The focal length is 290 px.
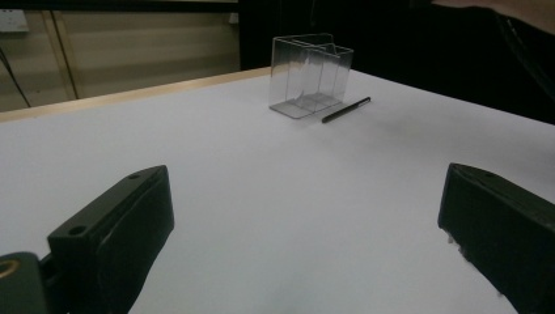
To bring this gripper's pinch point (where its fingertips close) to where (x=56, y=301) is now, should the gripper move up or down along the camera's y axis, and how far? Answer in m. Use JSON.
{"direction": "down", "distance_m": 0.020}

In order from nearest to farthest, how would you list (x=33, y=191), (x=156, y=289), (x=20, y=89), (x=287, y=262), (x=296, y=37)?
(x=156, y=289)
(x=287, y=262)
(x=33, y=191)
(x=296, y=37)
(x=20, y=89)

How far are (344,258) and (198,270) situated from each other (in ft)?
0.338

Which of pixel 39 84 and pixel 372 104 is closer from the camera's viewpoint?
pixel 372 104

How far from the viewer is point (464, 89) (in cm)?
77.9

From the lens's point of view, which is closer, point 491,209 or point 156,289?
point 491,209

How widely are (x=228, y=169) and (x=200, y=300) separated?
13.9 centimetres

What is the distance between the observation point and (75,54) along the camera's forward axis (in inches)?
48.94

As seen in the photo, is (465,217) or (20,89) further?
(20,89)

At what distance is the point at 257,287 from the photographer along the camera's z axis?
0.591 ft

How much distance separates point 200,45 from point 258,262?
170.1 centimetres

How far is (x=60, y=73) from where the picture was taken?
123.6cm

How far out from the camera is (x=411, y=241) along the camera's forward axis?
22.6cm

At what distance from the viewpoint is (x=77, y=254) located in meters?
0.055

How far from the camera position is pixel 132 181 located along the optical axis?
0.258 ft

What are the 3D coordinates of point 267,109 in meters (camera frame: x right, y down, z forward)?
(-0.015, -0.073, 0.431)

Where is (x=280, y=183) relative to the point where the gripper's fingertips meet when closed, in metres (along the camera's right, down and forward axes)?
(-0.007, 0.018, 0.161)

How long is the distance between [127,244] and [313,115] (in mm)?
377

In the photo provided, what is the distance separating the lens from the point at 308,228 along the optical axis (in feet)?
0.747

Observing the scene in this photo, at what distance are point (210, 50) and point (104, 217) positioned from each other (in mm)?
1833

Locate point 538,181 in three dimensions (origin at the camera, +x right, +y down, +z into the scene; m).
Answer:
(0.299, 0.027, 0.323)

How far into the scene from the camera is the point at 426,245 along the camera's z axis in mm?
224

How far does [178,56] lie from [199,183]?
5.051 feet

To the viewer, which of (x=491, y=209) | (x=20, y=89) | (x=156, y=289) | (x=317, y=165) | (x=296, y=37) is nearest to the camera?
(x=491, y=209)

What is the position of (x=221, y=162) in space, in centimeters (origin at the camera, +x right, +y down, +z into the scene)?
(-5.8, 0.6, 29.6)

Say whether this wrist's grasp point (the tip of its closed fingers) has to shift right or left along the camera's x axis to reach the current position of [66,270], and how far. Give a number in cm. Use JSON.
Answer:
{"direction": "left", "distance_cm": 5.1}

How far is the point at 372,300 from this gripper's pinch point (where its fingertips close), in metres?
0.118
